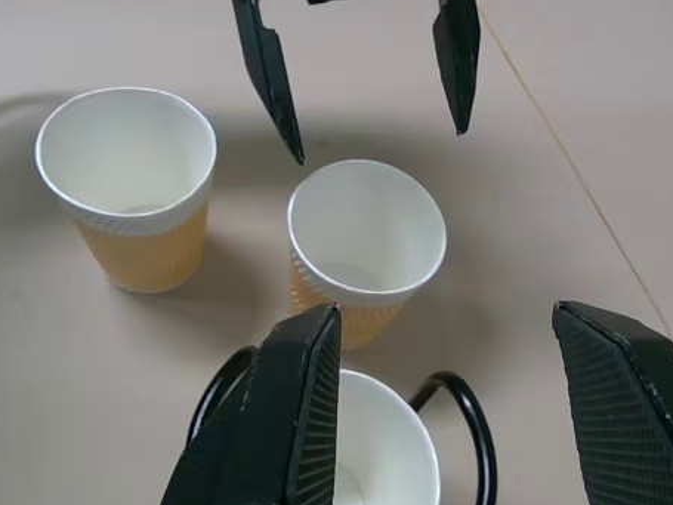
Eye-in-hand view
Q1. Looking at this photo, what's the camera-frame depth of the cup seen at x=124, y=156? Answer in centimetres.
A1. 28.9 cm.

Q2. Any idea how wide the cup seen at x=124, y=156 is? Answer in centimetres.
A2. 7.1 cm.

